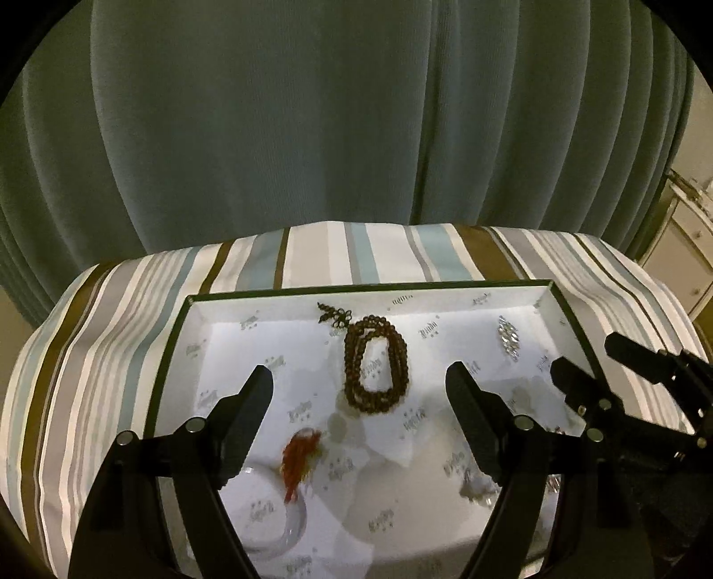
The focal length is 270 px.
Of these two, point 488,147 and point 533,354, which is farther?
point 488,147

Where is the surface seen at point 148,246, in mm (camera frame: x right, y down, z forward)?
(-528, -128, 519)

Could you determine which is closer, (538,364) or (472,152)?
(538,364)

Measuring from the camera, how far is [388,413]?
17.1 centimetres

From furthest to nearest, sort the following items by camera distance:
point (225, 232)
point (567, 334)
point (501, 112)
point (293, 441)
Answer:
point (225, 232) > point (501, 112) > point (567, 334) > point (293, 441)

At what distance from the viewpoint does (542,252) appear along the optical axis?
32.8 cm

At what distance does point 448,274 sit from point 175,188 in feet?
1.774

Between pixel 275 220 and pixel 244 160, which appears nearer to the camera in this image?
pixel 244 160

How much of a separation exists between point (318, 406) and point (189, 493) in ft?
0.442

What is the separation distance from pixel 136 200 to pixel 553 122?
0.992m

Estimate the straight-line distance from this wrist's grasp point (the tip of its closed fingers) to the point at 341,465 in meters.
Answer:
0.073

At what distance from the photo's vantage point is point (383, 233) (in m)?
0.318

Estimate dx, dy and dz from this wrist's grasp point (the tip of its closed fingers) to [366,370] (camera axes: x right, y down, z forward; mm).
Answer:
(5, 18, 63)

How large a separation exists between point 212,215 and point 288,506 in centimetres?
55.8

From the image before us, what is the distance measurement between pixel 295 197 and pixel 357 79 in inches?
10.36

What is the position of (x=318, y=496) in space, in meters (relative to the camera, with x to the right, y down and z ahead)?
(-0.025, 0.121, 0.132)

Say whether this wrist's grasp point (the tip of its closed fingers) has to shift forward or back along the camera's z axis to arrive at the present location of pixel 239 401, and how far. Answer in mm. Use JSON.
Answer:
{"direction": "back", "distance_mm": 49}

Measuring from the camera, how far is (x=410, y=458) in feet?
0.492

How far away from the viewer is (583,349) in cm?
17.0

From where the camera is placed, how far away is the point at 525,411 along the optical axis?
16.5 cm

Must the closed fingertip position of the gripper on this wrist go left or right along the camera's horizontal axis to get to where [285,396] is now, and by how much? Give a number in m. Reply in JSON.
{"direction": "left", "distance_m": 0.052}

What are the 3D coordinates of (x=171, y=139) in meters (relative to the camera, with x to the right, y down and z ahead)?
(-0.358, -0.300, 0.360)

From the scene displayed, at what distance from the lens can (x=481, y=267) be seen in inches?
11.65

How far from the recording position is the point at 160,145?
0.359 metres

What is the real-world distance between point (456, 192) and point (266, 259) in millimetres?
458

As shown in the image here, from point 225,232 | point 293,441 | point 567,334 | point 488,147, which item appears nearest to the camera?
point 293,441

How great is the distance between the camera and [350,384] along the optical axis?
0.178 metres
